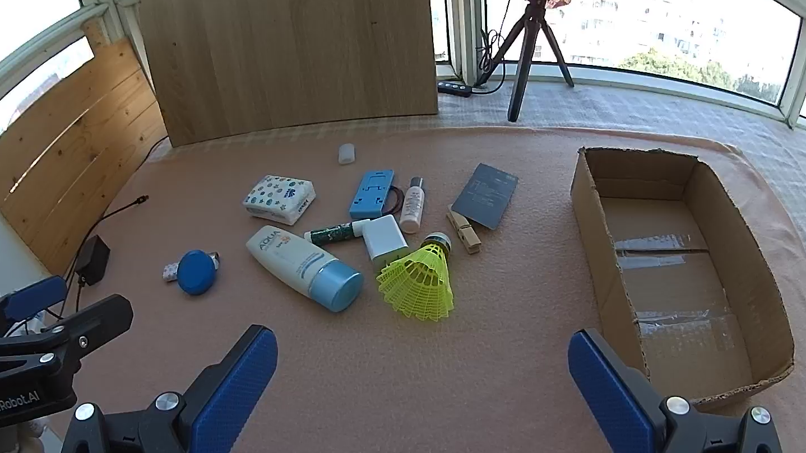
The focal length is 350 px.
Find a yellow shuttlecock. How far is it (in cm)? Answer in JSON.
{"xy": [414, 284], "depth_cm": 26.8}
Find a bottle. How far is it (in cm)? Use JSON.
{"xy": [296, 261], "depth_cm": 30.1}
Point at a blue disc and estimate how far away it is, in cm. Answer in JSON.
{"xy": [196, 274], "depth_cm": 31.3}
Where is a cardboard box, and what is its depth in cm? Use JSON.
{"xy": [688, 296], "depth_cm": 25.2}
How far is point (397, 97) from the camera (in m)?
0.500
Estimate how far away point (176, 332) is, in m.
0.284
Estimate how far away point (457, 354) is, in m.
0.257
